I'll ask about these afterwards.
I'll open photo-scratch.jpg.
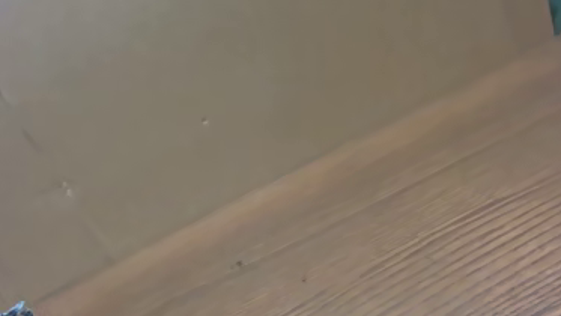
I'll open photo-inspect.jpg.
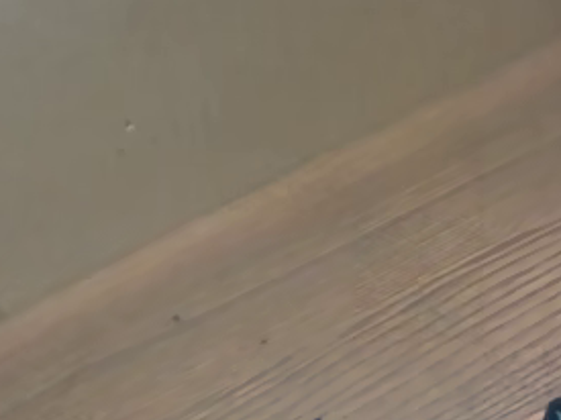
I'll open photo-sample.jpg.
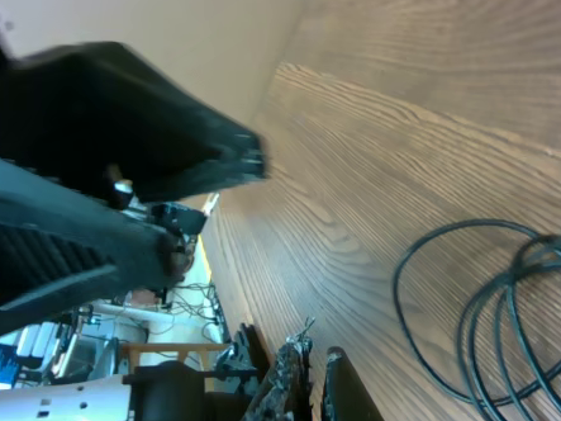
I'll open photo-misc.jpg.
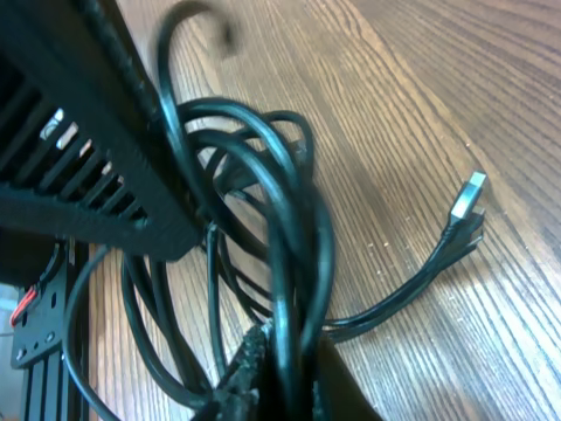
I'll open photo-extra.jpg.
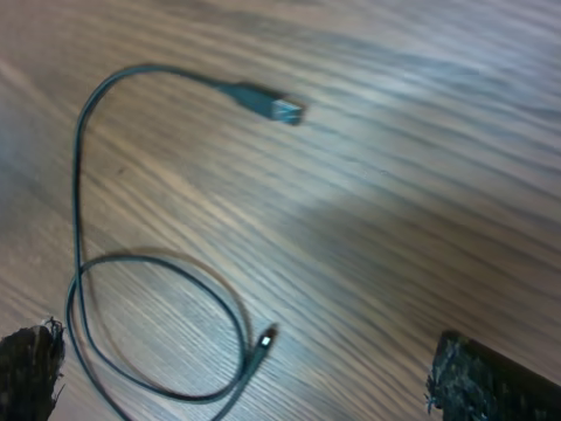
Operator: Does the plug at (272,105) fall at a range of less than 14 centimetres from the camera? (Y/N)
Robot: N.
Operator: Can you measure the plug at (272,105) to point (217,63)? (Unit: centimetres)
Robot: 4.3 centimetres.
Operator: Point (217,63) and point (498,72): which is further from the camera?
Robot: Point (217,63).
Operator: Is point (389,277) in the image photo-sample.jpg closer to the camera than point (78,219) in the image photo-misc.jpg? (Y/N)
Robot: N.
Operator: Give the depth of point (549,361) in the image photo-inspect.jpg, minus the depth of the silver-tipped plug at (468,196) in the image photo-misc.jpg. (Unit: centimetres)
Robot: 11.7 centimetres.
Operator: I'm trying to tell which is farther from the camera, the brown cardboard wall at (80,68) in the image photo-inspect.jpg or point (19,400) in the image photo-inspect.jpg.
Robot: The brown cardboard wall at (80,68) in the image photo-inspect.jpg.
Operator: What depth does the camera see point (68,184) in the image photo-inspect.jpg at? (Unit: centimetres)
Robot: 60.0 centimetres.
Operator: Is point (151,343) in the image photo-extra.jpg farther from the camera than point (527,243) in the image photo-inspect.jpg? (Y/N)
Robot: N.
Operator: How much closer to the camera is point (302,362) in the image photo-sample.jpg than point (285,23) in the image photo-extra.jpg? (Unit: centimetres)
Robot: 11.8 centimetres.
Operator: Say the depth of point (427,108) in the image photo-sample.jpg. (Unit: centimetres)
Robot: 41.7 centimetres.
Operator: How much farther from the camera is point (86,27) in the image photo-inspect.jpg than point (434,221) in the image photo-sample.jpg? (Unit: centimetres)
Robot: 19.6 centimetres.
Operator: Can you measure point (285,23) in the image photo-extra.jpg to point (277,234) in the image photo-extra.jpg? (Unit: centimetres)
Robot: 11.5 centimetres.
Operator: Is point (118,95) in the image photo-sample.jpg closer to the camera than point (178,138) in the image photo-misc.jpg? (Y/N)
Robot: N.
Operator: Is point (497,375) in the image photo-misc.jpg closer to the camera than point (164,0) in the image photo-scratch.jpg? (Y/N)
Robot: Y.
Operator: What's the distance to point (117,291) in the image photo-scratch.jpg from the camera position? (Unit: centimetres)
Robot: 56.4 centimetres.
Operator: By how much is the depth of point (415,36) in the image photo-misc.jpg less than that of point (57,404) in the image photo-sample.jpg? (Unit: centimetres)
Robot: 6.3 centimetres.
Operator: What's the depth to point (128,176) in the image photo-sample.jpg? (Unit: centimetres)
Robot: 17.9 centimetres.
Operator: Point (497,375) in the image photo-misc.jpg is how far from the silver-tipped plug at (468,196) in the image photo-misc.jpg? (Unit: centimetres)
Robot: 9.8 centimetres.
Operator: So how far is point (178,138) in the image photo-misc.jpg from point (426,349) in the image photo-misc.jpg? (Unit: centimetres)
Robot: 18.8 centimetres.
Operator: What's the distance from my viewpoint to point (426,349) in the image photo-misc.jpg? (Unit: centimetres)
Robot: 21.5 centimetres.
